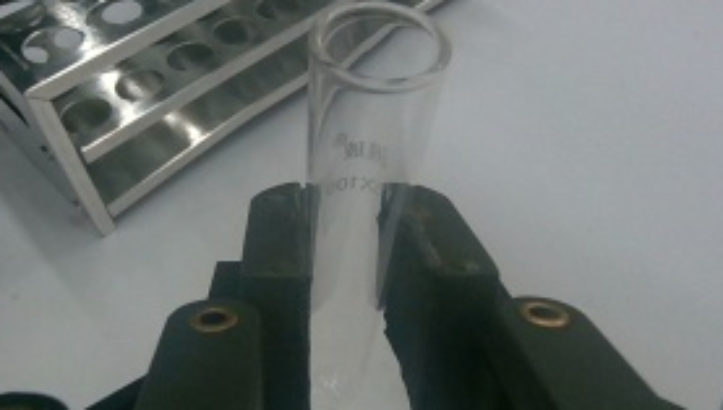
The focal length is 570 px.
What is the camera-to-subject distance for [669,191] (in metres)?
0.24

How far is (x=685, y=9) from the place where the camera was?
324 millimetres

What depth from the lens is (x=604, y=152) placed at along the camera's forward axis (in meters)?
0.25

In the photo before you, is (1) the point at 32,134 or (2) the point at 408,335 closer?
(2) the point at 408,335

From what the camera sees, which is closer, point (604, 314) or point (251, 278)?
point (251, 278)

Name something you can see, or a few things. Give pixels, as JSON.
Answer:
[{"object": "clear glass test tube", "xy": [366, 147]}]

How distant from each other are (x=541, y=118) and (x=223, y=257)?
155 millimetres

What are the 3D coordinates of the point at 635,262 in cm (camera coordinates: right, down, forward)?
(9.9, 2.1, 21.7)

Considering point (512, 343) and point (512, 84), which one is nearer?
point (512, 343)

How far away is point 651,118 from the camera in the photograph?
267mm

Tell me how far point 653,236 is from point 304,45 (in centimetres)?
16.3

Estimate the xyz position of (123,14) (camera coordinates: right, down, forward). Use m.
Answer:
(-0.079, -0.064, 0.185)

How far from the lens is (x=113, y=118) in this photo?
0.20 metres

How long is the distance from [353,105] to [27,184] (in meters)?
0.21

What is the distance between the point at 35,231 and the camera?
0.706ft

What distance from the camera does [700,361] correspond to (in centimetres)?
19.2

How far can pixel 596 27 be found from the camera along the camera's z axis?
313 mm

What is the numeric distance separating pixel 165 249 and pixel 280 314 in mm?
150
